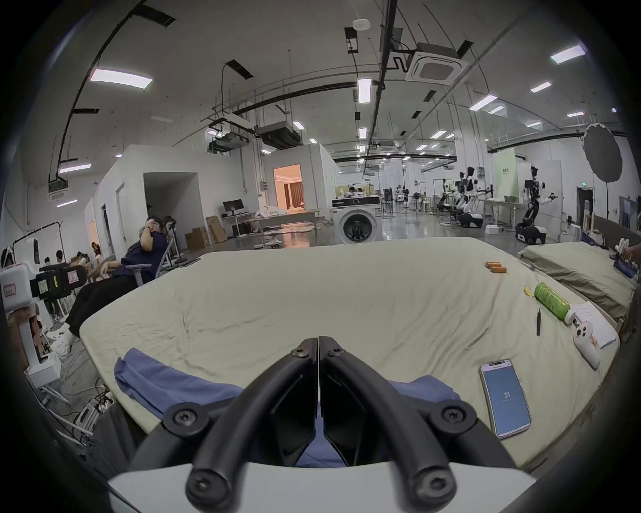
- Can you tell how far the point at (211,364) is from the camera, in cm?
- 32.3 cm
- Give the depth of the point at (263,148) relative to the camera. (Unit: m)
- 6.649 m
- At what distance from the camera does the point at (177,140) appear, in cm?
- 569.1 cm
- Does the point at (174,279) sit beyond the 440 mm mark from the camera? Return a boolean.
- True
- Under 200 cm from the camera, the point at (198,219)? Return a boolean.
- False
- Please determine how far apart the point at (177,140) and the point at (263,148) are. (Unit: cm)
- 415.4 cm
